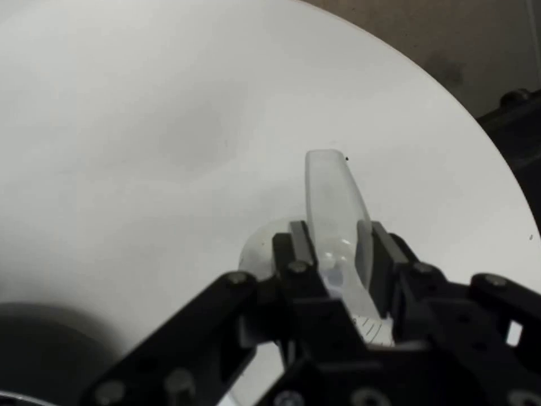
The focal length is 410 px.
Input: Which sits in front relative to the camera, the surface at (504, 21) or the surface at (269, 156)?
Output: the surface at (269, 156)
Input: Tell me how far into the scene the surface at (449, 235) sits, measured from the camera. Roughly is fine.
Output: 16 in
Input: Which is nearer in depth, the surface at (49, 18) or the surface at (480, 368)?
Output: the surface at (480, 368)
Input: Camera-to-surface at (153, 218) range? Roughly is fine.
Output: 13 in
Input: Guess how far the surface at (119, 385) is from the lens. Roughly is fine.
Output: 3 in
Input: Judging from the image, how far is the surface at (119, 385) from the surface at (269, 156)? Roughly is fine.
Output: 11 in
